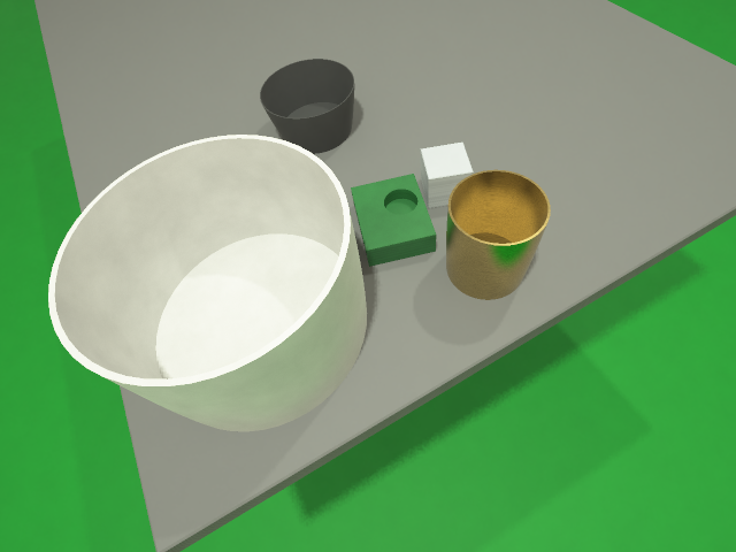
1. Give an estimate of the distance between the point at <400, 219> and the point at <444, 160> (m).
0.081
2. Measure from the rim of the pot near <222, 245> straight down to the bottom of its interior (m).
0.131
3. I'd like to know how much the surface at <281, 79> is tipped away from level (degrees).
81
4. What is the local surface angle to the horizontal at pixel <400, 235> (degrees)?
1
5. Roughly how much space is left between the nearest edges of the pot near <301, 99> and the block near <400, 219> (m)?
0.093
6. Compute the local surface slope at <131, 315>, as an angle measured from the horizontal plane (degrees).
88
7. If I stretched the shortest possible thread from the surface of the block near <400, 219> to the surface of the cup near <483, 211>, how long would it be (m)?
0.013
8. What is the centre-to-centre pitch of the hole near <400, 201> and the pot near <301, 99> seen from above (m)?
0.195
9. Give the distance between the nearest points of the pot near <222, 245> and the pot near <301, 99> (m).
0.116
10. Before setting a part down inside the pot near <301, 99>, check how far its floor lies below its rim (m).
0.056
